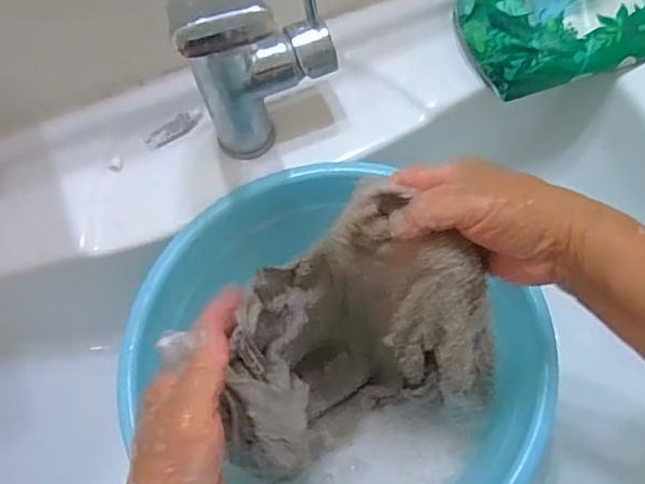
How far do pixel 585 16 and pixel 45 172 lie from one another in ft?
1.595

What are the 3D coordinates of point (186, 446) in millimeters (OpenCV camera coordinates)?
(-72, 111, 346)

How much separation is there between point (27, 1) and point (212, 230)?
0.242m

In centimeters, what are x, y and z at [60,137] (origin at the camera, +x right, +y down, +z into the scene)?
(-22.6, -9.0, 58.0)

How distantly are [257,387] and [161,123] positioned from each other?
27.6cm

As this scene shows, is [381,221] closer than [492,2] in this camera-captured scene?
Yes

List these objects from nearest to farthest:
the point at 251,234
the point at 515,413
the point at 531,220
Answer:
the point at 531,220 → the point at 515,413 → the point at 251,234

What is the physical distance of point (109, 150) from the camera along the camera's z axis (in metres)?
0.578

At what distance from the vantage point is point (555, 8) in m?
0.551

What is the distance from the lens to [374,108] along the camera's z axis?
1.877 feet

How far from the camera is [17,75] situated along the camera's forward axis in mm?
568

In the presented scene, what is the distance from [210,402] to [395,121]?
31.2 centimetres

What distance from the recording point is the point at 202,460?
0.347 metres

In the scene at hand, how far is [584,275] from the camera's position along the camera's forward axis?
346mm

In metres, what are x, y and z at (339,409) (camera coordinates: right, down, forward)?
(0.017, 0.154, 0.578)

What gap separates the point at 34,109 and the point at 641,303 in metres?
0.511

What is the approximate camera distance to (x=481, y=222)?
1.153 feet

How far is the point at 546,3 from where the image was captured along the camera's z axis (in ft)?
1.835

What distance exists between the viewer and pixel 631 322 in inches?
13.27

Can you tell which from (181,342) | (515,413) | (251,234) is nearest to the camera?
(181,342)

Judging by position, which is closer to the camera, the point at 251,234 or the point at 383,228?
the point at 383,228

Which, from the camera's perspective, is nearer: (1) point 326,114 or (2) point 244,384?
(2) point 244,384

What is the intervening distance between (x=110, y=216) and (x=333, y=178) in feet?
0.628
